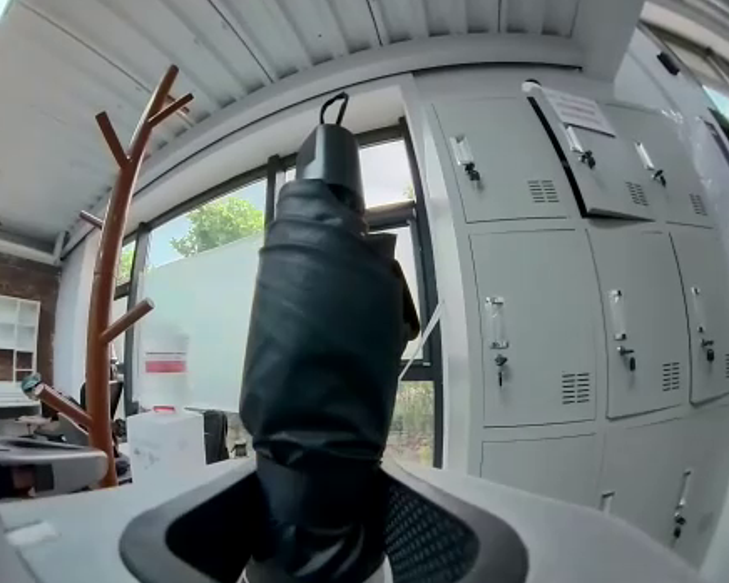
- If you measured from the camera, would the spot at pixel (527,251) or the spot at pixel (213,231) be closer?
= spot at pixel (527,251)
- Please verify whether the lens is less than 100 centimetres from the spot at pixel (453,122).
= yes
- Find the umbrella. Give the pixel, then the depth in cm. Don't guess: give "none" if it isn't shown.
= (320,353), 7.5 centimetres
